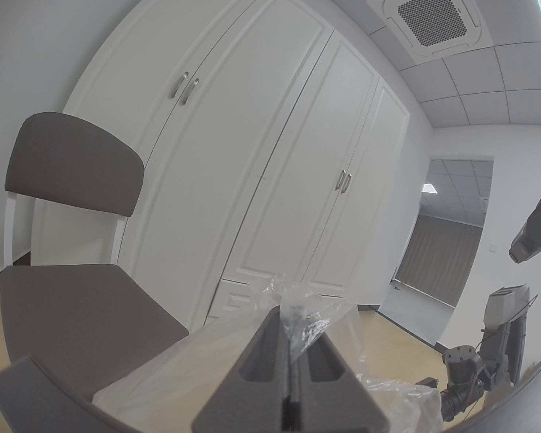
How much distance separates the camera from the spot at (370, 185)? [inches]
38.3 inches
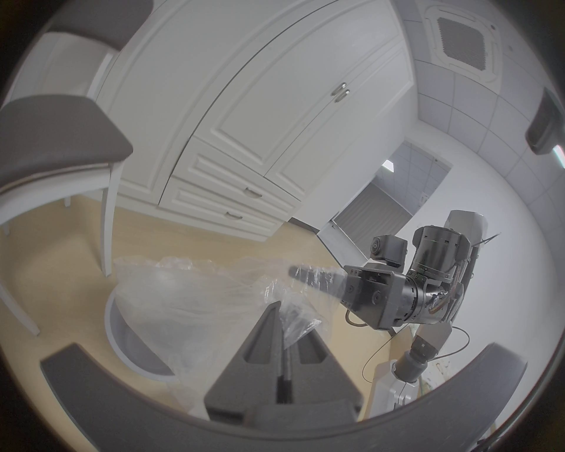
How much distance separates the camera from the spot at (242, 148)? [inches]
24.2 inches
